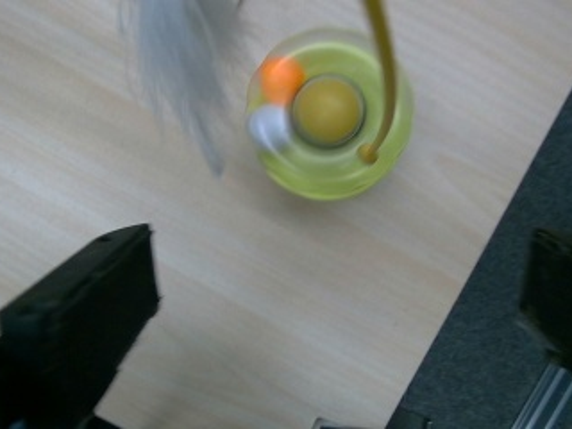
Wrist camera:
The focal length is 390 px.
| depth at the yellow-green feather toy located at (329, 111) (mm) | 186 |
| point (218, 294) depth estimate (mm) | 252 |
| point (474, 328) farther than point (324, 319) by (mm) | 651 |
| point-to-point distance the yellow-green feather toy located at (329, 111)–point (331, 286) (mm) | 116 |
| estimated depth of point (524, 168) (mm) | 247 |
